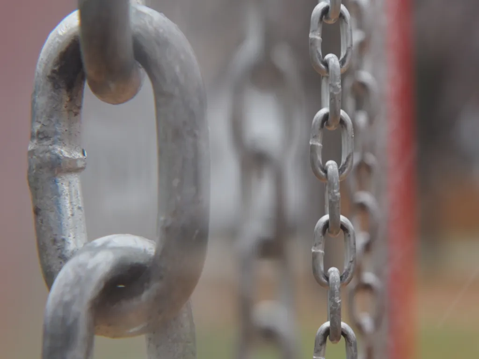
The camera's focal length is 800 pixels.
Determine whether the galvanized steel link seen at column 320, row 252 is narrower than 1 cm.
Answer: No.
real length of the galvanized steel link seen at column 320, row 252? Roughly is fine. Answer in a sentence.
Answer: The length of the galvanized steel link seen at column 320, row 252 is about 4 cm.
